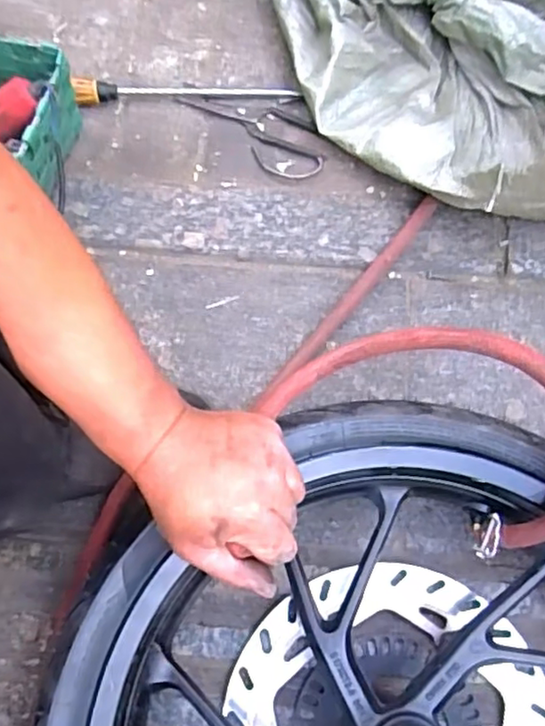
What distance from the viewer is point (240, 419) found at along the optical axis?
45.2 cm

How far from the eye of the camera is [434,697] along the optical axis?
0.464 metres

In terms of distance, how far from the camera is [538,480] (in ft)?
1.616

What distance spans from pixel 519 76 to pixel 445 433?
463 mm

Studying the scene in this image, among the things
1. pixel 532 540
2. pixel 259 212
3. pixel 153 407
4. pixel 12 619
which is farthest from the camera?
pixel 259 212

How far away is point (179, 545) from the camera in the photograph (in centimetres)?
42.2

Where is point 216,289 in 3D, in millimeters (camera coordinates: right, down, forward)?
(-59, -78, 700)

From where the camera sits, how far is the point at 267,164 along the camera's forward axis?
0.756 metres

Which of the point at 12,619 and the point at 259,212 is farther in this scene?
the point at 259,212

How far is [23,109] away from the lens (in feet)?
2.147

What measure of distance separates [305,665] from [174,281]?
41.6 centimetres

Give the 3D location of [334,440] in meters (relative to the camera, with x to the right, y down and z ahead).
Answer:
(0.051, 0.065, 0.503)

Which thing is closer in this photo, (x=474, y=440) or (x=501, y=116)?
(x=474, y=440)

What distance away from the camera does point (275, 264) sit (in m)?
0.712

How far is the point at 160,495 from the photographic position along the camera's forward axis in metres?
0.421

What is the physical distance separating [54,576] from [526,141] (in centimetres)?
67.9

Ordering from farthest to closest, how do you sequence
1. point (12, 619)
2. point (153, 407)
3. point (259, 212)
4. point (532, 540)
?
point (259, 212) > point (12, 619) > point (532, 540) > point (153, 407)

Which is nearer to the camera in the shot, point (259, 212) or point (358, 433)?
point (358, 433)

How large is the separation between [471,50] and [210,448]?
0.596m

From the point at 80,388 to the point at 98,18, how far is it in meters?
0.652

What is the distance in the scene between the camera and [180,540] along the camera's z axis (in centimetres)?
41.9

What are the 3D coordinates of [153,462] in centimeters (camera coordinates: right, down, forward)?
(-7.8, 6.8, 41.9)

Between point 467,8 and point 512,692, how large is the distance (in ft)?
2.298
